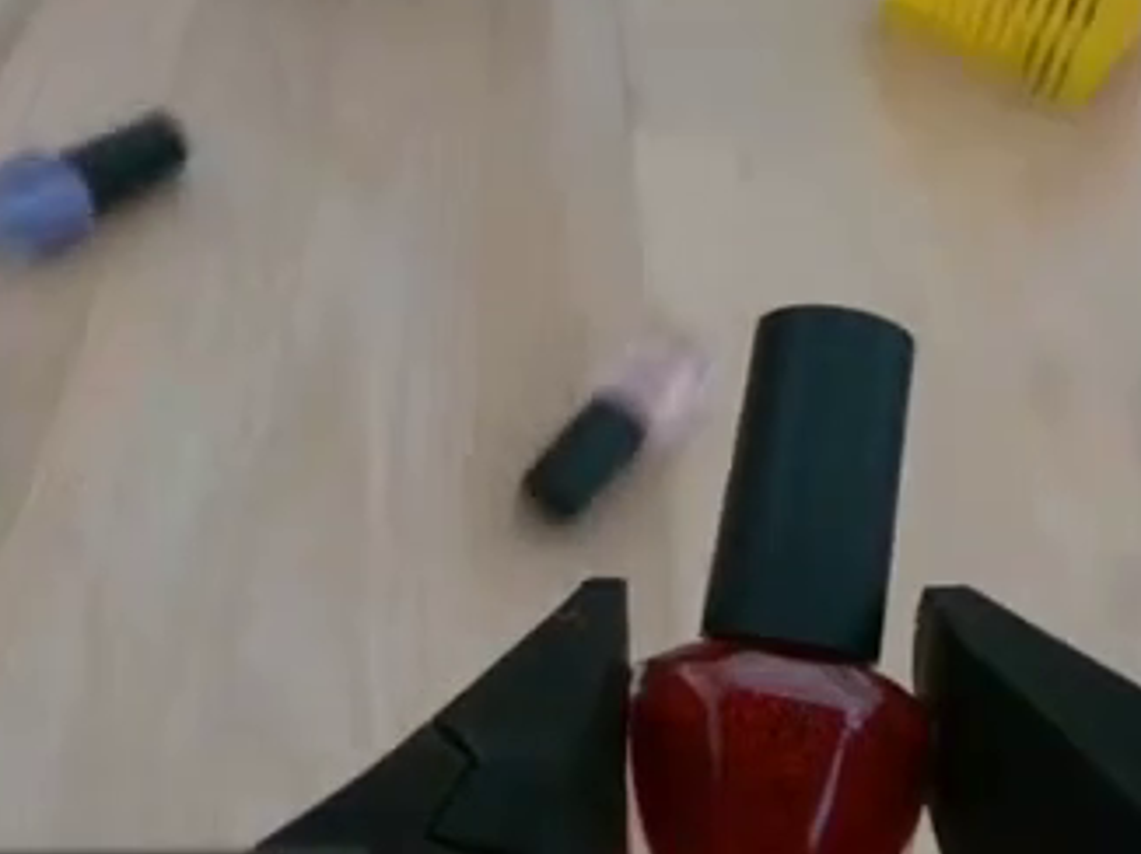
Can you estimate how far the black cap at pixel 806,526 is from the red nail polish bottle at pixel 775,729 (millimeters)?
approx. 18 mm
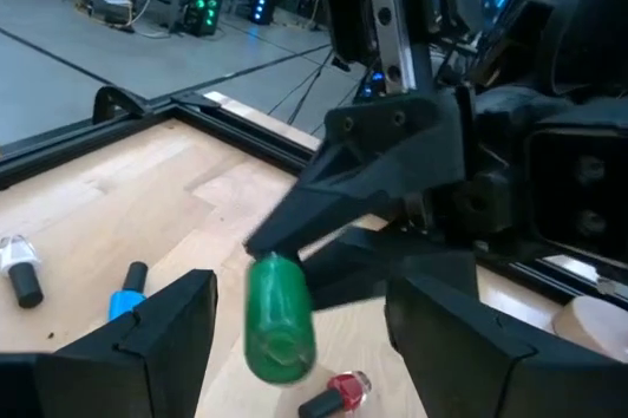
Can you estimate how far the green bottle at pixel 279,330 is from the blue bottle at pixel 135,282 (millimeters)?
approx. 224 mm
